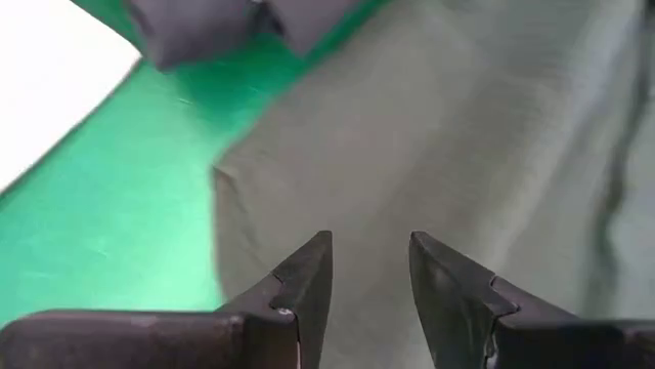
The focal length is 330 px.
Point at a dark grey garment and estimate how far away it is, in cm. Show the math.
Location: (448, 134)
Edge pixels: (216, 184), (615, 184)
Size in the image = 615 - 216 = 399 px
Actual size ≈ 22.5 cm
Distance from the camera = focal length · actual size / size in the image = 330 · 22.5 / 399 = 18.6 cm
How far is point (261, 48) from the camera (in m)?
0.187
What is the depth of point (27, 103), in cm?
16.2
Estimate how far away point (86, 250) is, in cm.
15.7
